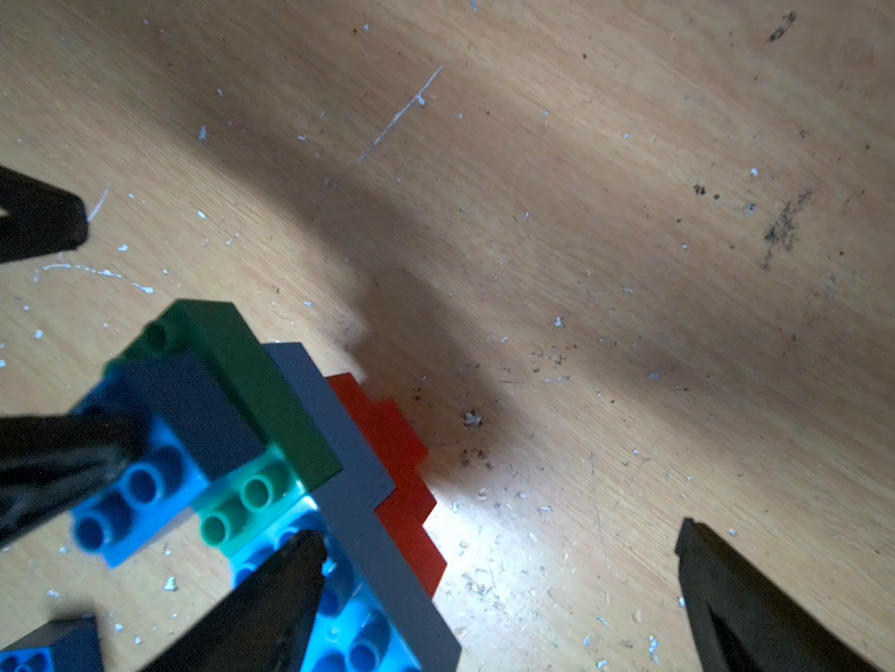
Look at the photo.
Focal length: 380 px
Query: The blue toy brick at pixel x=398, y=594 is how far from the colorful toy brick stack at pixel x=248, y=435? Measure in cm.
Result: 5.6 cm.
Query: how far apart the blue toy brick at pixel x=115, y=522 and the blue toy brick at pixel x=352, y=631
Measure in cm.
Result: 5.9 cm.
